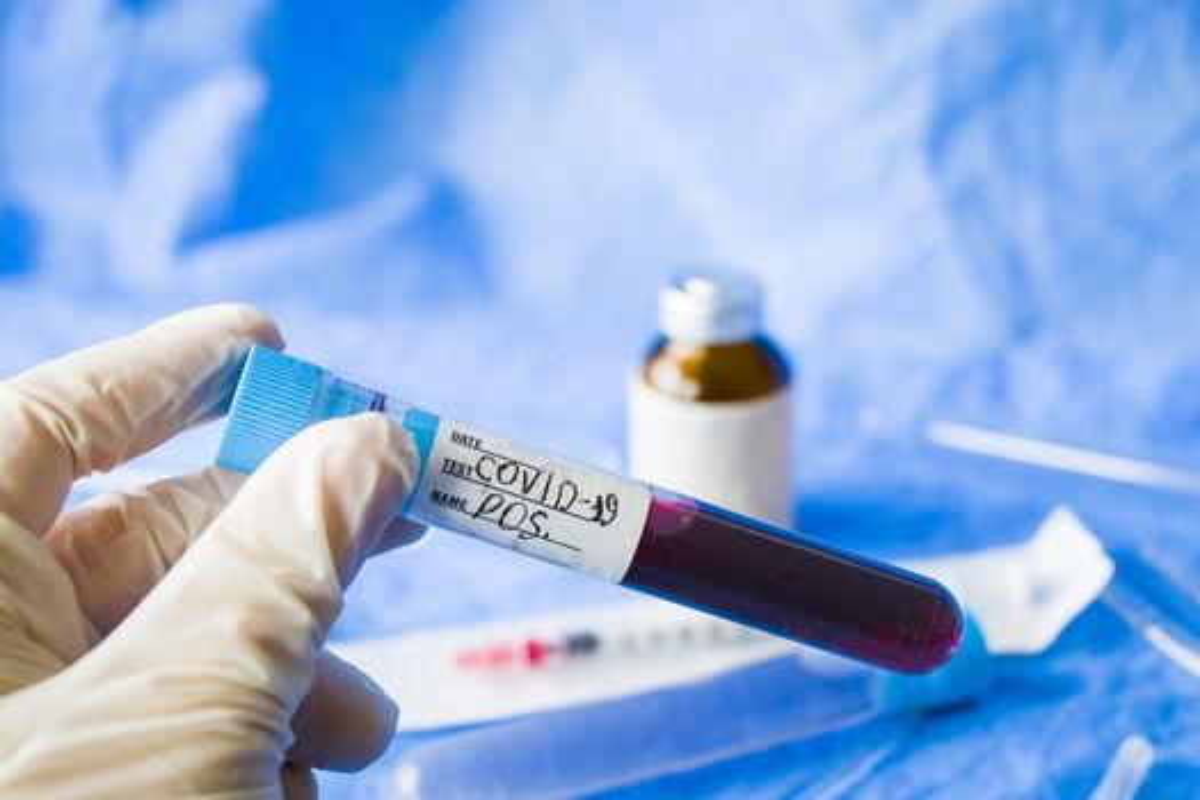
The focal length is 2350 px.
Input: Tell me the distance from the camera to the blue test tube cap at <268, 408>. Round it.
Output: 34 cm.
Input: If I'm looking through this camera, how far away is the surface at <549, 158>? Round it.
Output: 60 cm.
Input: i need the depth for the test tube at <616, 526>
Round it.
Output: 34 cm.
Input: Length of the straight line joining the brown glass bottle at <714, 398> and the white bottle cap at <709, 307>? Round it.
Output: 2 cm.
Input: If you measured from the camera, how much farther would the brown glass bottle at <714, 398> be than the white label on tube at <531, 501>? Round it.
Output: 11 cm.
Input: For the surface at <677, 177> and the white bottle cap at <709, 307>, how much farther from the camera is the first? Round it.
Output: 15 cm.
